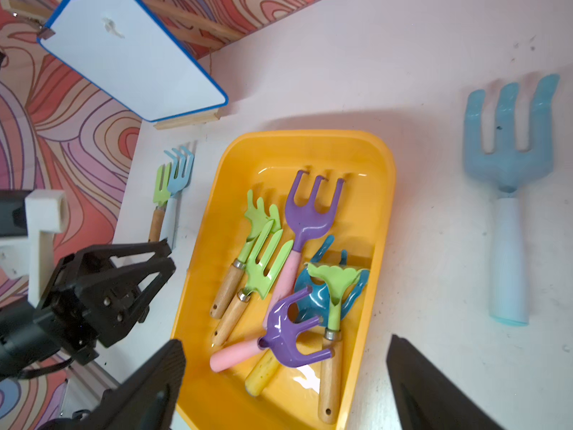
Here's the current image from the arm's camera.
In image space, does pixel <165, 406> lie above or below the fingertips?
below
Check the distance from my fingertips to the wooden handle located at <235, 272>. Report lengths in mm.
289
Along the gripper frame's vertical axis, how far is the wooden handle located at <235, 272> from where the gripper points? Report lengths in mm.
down by 151
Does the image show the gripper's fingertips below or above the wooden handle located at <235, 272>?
below
